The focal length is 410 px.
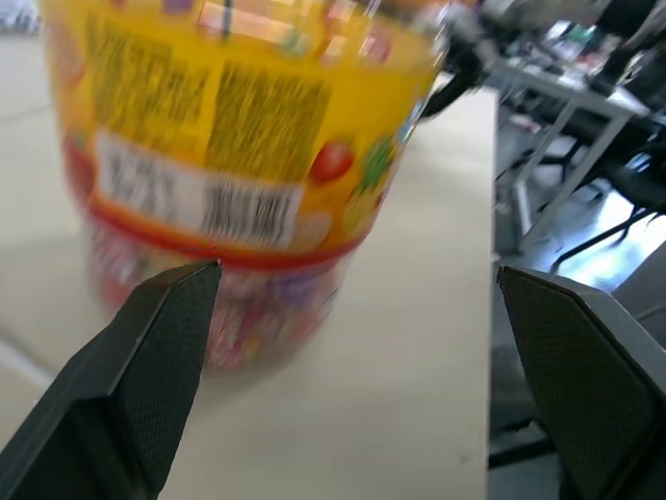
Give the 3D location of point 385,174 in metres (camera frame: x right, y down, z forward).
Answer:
(0.017, -0.025, 0.132)

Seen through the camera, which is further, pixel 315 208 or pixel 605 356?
pixel 315 208

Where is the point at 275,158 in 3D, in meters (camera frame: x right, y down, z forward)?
(-0.015, -0.024, 0.105)

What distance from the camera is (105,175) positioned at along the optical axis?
0.11 meters

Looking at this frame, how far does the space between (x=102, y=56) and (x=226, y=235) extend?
53 millimetres

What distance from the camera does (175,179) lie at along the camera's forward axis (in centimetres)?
10.7

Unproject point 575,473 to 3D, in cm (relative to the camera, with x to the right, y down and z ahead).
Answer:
(4.2, 3.8, 7.0)

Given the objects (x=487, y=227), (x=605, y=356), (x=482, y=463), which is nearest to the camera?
(x=605, y=356)

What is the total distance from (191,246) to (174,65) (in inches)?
2.04

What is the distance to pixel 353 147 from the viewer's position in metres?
0.11

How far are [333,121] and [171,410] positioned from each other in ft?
0.24

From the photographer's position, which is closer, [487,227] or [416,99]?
[416,99]

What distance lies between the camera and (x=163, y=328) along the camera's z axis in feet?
0.23

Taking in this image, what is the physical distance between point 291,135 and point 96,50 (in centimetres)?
4.8

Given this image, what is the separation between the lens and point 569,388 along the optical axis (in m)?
0.07

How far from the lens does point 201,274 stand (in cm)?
8.8

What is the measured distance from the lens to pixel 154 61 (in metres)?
0.09

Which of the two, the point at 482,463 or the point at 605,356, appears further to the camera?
the point at 482,463

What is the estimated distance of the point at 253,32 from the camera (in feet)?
0.28

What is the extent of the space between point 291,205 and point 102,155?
0.05 m

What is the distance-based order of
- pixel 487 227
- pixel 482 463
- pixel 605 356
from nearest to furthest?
pixel 605 356 → pixel 482 463 → pixel 487 227

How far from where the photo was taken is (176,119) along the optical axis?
96 millimetres

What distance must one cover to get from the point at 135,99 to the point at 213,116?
0.062 ft
